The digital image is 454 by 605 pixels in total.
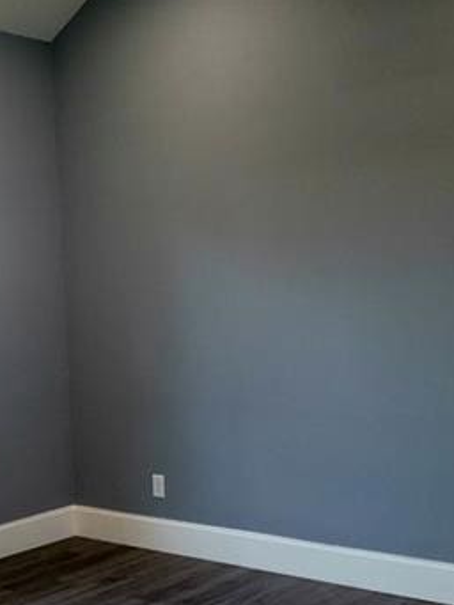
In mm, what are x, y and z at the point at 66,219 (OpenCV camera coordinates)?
(-924, -477, 5177)

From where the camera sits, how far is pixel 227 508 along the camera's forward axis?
4.57 meters

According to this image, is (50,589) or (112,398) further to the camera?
(112,398)

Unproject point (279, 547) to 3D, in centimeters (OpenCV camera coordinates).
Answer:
(25, 119, 438)

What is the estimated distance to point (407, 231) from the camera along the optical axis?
403 cm

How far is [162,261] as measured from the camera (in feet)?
15.7

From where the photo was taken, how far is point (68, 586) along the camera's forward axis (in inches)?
167

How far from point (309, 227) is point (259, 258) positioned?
300 mm

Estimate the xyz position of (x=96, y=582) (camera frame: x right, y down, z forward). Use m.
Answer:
(-0.63, 1.36, 4.28)

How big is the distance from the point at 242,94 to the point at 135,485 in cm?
213

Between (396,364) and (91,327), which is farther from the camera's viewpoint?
(91,327)

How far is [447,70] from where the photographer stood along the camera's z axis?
393 cm

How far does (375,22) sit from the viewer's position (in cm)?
410

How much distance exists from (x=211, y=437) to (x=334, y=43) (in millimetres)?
1961

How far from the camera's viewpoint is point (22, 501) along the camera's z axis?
488 centimetres

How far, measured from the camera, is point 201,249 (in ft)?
15.3

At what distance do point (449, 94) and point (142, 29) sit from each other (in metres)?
1.70

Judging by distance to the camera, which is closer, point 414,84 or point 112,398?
point 414,84

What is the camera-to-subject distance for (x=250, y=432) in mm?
4492

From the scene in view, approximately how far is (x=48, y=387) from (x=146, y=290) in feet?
2.72

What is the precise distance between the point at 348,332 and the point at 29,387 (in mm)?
1843
